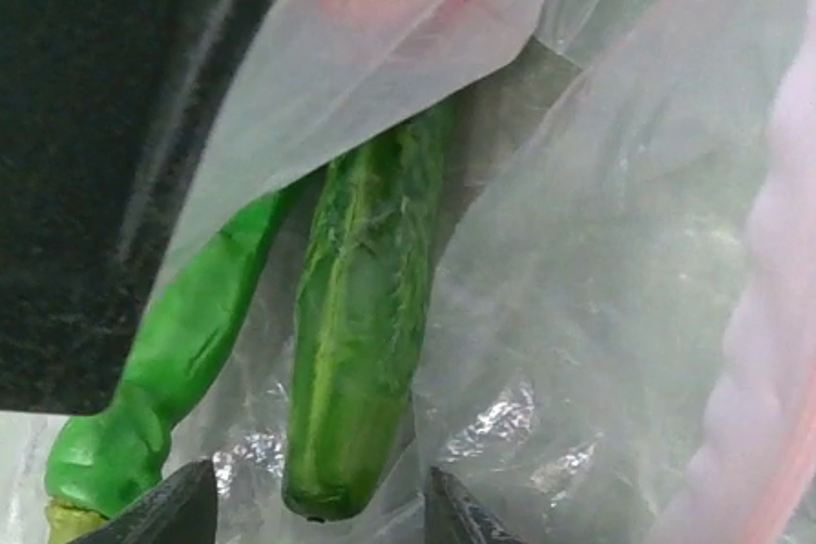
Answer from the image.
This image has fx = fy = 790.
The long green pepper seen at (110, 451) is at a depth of 151 mm.
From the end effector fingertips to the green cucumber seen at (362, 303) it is 37 mm.
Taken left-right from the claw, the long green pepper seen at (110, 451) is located 40 mm to the left.
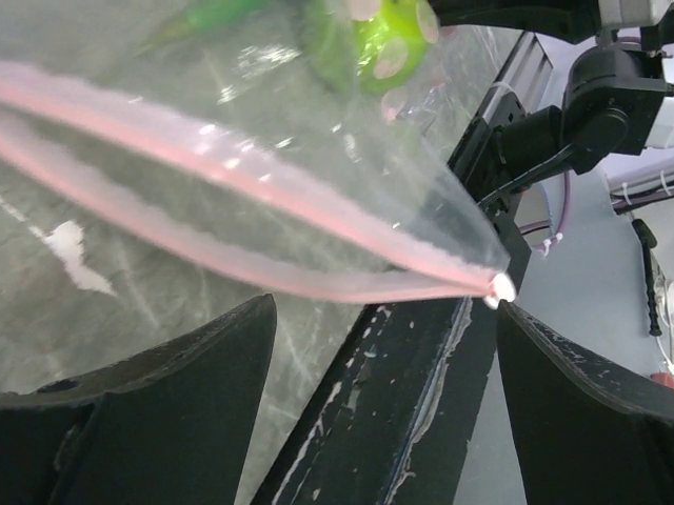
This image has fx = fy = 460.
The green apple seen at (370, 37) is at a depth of 263 mm.
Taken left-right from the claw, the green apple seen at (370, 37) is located 16 mm to the left.
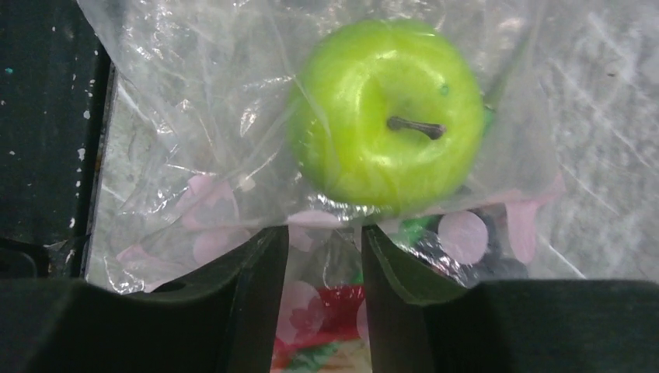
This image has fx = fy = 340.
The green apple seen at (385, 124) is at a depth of 123 mm.
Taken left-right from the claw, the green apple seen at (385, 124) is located 24 mm to the right.
